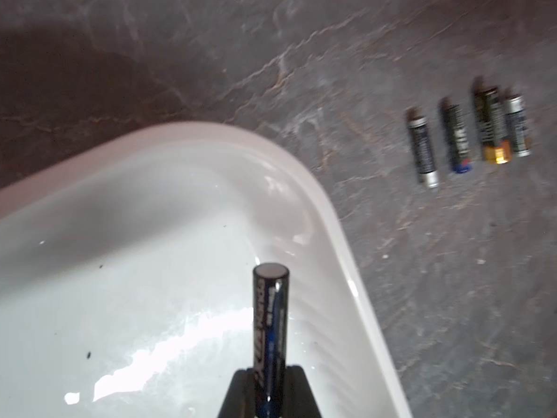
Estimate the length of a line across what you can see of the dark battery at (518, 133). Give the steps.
Actual size ≈ 4.4 cm
Opposite edges: (512, 94), (522, 156)
Size in the image = √((522 - 512)² + (156 - 94)²) = 63 px
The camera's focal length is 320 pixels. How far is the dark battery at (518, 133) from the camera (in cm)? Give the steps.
Depth = focal length · actual size / size in the image = 320 · 4.4 / 63 = 22.3 cm
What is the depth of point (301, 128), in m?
0.170
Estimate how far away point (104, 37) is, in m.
0.130
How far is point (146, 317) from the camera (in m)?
0.146
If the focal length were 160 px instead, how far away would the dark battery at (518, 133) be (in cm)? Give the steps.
Depth = focal length · actual size / size in the image = 160 · 4.4 / 63 = 11.2 cm
